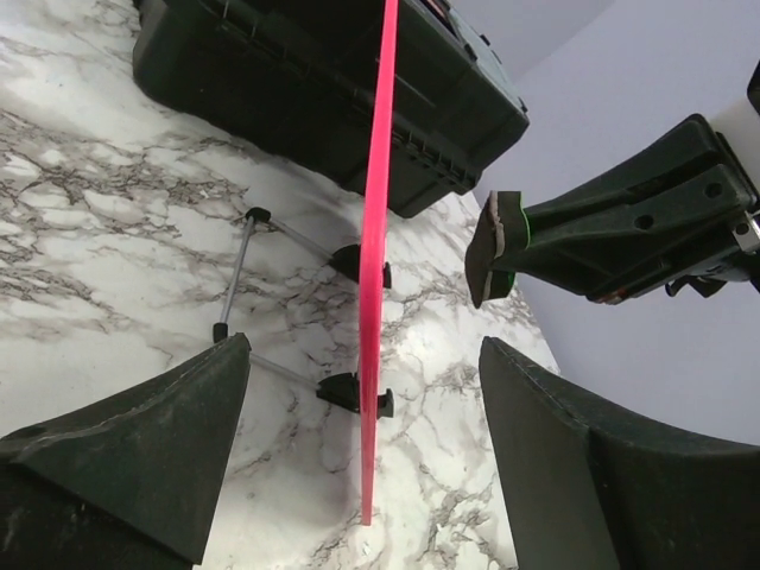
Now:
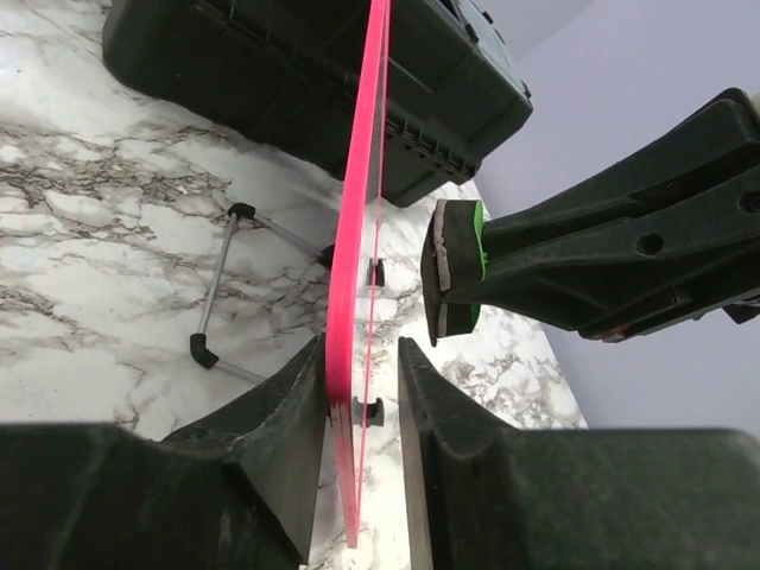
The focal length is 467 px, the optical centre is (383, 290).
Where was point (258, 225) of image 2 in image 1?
[273, 228]
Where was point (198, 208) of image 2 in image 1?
[219, 211]
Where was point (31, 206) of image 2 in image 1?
[72, 203]
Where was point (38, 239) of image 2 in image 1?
[78, 232]
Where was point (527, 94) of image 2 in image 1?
[524, 109]
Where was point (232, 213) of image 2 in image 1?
[249, 216]
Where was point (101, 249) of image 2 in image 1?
[133, 244]
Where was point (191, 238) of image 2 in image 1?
[213, 237]
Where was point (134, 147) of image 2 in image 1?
[161, 155]
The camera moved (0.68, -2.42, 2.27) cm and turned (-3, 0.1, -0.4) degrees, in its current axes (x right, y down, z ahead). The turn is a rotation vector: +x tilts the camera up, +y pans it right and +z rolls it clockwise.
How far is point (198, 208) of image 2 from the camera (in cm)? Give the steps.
Same point in image 1: (219, 211)
Lens distortion: small
With the camera's turn undone = (219, 211) rotated by (3, -0.1, 0.4) degrees = (217, 184)
Shift in y = 184 − 208 = -24 px
Pixels from centre = 184 − 290 = -106 px
Depth = (focal length × move down − pixels from centre × move ahead) / shift = (467 × (-2.42) − (-106) × 2.27) / (-24) = (-1130.14 − (-240.62)) / (-24) = -889.52 / (-24) = 37.1 cm
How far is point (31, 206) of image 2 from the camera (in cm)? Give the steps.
Same point in image 1: (72, 203)
Lens distortion: small
With the camera's turn undone = (72, 203) rotated by (3, -0.1, 0.4) degrees = (68, 175)
Shift in x = 68 − 31 = 37 px
Pixels from centre = 68 − 383 = -315 px
Depth = (focal length × move right − pixels from centre × move ahead) / shift = (467 × 0.68 − (-315) × 2.27) / 37 = (317.56 − (-715.05)) / 37 = 1032.61 / 37 = 27.9 cm
